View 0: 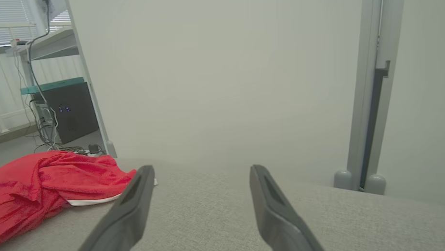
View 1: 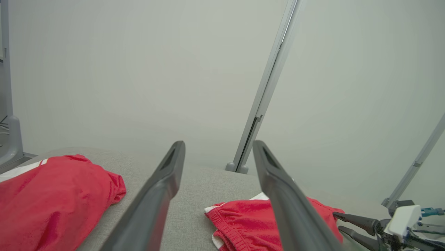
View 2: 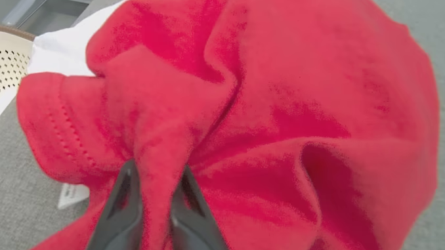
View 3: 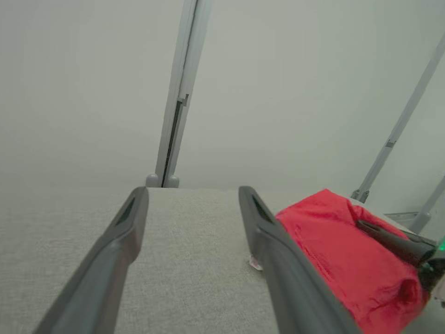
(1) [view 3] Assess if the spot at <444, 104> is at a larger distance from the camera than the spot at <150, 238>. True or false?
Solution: True.
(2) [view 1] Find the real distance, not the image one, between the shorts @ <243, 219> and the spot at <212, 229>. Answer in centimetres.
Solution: That's roughly 5 cm.
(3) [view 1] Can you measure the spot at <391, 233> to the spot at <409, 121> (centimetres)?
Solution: They're about 95 cm apart.
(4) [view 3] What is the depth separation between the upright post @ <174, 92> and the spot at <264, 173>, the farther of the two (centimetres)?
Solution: Around 26 cm, I think.
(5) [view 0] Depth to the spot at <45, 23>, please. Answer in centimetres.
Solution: Roughly 130 cm.
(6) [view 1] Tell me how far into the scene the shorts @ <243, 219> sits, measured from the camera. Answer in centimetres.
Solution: About 27 cm from the camera.
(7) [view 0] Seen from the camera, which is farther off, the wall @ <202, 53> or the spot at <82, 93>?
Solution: I think the spot at <82, 93>.
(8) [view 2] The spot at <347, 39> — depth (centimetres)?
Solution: Roughly 14 cm from the viewpoint.
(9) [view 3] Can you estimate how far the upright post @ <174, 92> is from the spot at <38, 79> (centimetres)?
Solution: Approximately 33 cm.
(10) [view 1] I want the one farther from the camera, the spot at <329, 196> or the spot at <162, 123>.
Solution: Farther: the spot at <162, 123>
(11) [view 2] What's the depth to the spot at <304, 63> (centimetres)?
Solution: Depth: 13 cm.
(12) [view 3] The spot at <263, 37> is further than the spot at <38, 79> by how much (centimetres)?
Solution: Close to 19 cm.
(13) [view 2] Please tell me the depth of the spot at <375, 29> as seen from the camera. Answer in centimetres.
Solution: It's roughly 15 cm from the lens.
